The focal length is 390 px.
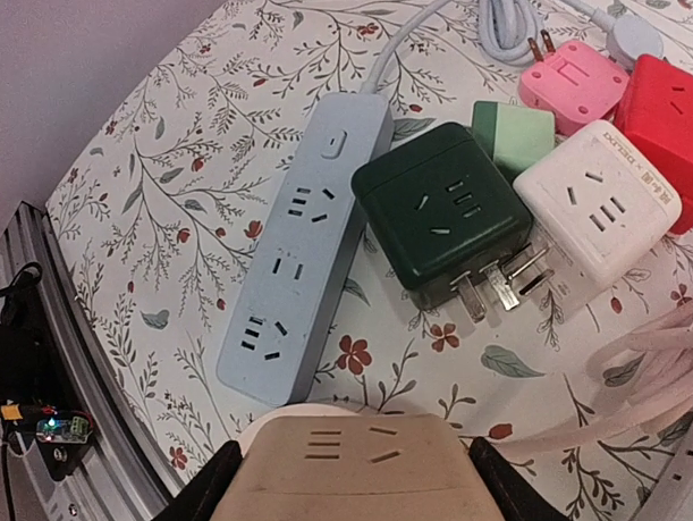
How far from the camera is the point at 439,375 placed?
177 mm

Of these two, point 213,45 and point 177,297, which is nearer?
point 177,297

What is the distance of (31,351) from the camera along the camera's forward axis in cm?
23.8

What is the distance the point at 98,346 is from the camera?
0.245 meters

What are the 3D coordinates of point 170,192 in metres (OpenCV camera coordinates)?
(-0.131, -0.051, 0.266)

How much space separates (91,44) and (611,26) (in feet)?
1.525

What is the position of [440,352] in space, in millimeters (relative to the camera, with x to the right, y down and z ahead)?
(45, 44, 180)

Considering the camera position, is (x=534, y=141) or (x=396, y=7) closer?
(x=534, y=141)

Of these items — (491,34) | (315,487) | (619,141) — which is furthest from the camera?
(491,34)

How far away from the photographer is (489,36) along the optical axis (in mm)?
217

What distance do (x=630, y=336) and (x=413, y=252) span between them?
4.84 inches

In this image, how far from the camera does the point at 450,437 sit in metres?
0.088

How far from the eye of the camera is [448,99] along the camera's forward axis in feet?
0.731

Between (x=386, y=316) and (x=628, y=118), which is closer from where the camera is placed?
(x=628, y=118)

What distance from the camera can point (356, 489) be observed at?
6.5 cm

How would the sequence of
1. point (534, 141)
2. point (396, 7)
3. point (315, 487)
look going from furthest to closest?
point (396, 7) > point (534, 141) > point (315, 487)

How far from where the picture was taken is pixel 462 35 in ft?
0.777

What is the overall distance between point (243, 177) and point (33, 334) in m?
0.230

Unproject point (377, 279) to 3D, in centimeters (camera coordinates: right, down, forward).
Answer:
(1.6, 1.0, 20.1)

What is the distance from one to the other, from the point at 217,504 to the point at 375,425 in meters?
0.047

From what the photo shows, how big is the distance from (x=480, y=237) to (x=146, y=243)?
23.0 centimetres

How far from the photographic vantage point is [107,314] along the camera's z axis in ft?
0.820

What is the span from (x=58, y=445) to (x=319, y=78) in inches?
13.22
